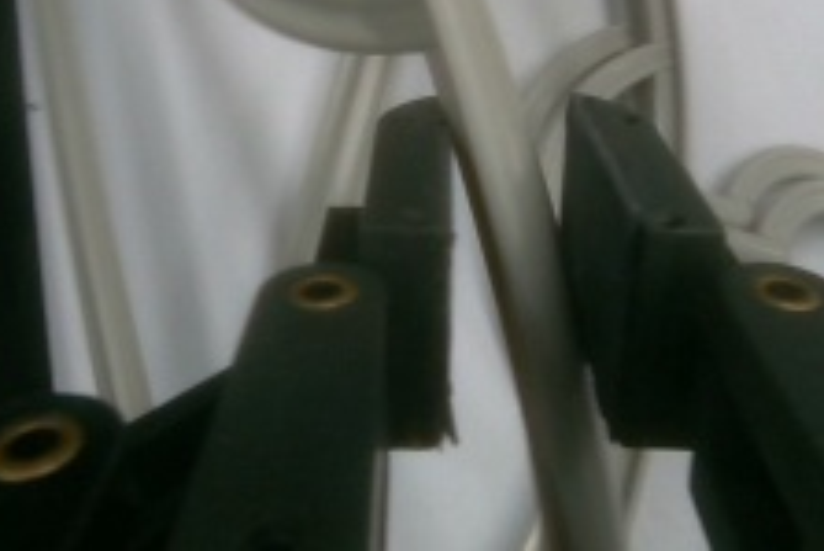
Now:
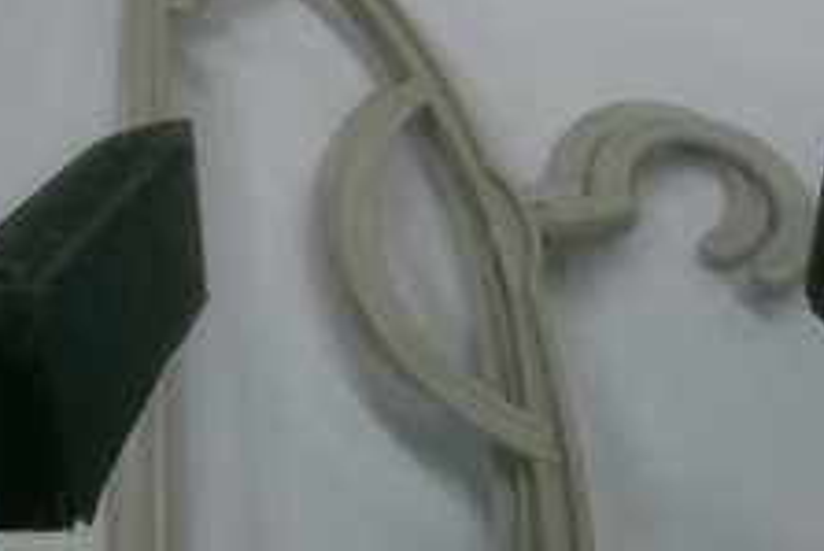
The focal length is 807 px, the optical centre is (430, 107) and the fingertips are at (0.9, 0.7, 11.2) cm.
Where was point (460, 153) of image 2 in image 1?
[660, 139]
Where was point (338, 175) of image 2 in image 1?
[547, 115]
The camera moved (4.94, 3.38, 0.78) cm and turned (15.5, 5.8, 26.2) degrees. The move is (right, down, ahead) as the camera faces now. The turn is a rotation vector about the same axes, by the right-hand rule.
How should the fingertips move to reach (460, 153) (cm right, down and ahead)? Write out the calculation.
In image 1: (660, 139)
Lens distortion: small
Corrected for the turn = (660, 139) rotated by (-15.5, -5.8, -26.2) degrees = (622, 264)
Shift in x = 622 − 460 = 162 px
Pixels from centre = 622 − 430 = 192 px
Depth = (focal length × move right − pixels from centre × move ahead) ÷ shift = (807 × 4.94 − 192 × 0.78) ÷ 162 = (3986.58 − 149.76) ÷ 162 = 3836.82 ÷ 162 = 23.7 cm
Right of the camera = (x − centre x) × depth ÷ focal length = (460 − 430) × 23.7 ÷ 807 = 0.9 cm
Down from the camera = (y − centre y) × depth ÷ focal length = (153 − 107) × 23.7 ÷ 807 = 1.4 cm
Offset = (right, down, depth) − fingertips = (0.9, 1.4, 23.7) − (0.9, 0.7, 11.2) = (0.0, 0.7, 12.5) cm
Between the fingers? no
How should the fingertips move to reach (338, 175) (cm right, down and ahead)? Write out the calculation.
In image 1: (547, 115)
Lens distortion: small
Corrected for the turn = (547, 115) rotated by (-15.5, -5.8, -26.2) degrees = (511, 294)
Shift in x = 511 − 338 = 173 px
Pixels from centre = 511 − 430 = 81 px
Depth = (focal length × move right − pixels from centre × move ahead) ÷ shift = (807 × 4.94 − 81 × 0.78) ÷ 173 = (3986.58 − 63.18) ÷ 173 = 3923.4 ÷ 173 = 22.7 cm
Right of the camera = (x − centre x) × depth ÷ focal length = (338 − 430) × 22.7 ÷ 807 = -2.6 cm
Down from the camera = (y − centre y) × depth ÷ focal length = (175 − 107) × 22.7 ÷ 807 = 1.9 cm
Offset = (right, down, depth) − fingertips = (-2.6, 1.9, 22.7) − (0.9, 0.7, 11.2) = (-3.5, 1.2, 11.5) cm
Between the fingers? no
